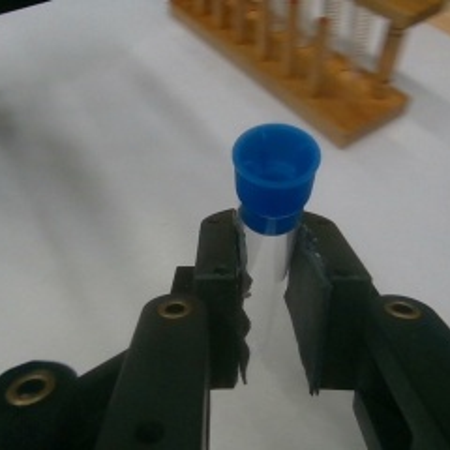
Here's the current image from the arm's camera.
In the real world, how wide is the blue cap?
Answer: 1.2 cm
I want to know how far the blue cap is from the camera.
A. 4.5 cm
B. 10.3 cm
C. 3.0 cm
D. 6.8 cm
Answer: D
